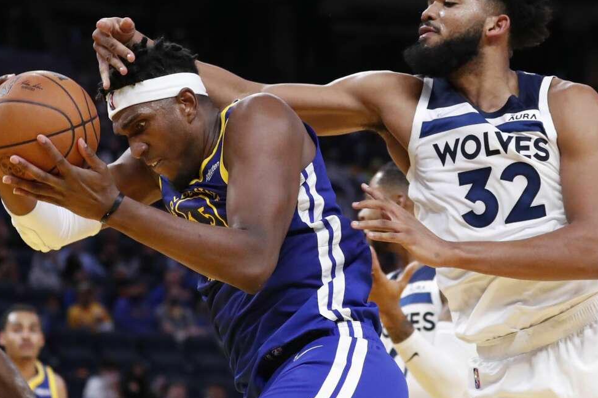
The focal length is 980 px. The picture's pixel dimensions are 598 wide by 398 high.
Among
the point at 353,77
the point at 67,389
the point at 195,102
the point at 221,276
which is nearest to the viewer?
the point at 221,276

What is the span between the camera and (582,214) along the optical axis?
324 centimetres

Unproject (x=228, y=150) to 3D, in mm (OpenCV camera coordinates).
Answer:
(-211, -146, 2921)

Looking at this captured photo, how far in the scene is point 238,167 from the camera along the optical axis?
112 inches

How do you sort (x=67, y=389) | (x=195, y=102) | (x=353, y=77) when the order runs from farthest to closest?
1. (x=67, y=389)
2. (x=353, y=77)
3. (x=195, y=102)

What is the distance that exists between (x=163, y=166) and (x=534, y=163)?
127 cm

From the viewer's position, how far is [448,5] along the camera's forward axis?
12.3 ft

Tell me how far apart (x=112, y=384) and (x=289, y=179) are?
7.57m

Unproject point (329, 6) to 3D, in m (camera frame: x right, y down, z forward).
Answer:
(0.68, -4.23, 21.42)

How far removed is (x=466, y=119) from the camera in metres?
3.50

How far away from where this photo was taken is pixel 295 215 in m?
3.00

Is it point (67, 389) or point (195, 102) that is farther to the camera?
point (67, 389)

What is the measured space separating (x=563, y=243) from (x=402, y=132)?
2.53 feet

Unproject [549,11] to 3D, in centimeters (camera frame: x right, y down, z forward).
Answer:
(101, -75, 390)

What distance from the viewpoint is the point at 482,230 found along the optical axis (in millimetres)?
3373

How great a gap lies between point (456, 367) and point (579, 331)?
1.14 meters

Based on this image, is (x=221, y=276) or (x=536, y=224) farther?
(x=536, y=224)

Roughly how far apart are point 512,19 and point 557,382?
1.42 m

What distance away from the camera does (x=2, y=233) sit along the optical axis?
38.4 feet

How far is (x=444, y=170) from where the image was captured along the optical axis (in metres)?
3.49

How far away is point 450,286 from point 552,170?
556mm

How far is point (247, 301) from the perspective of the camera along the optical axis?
305 centimetres

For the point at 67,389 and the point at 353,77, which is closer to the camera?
the point at 353,77
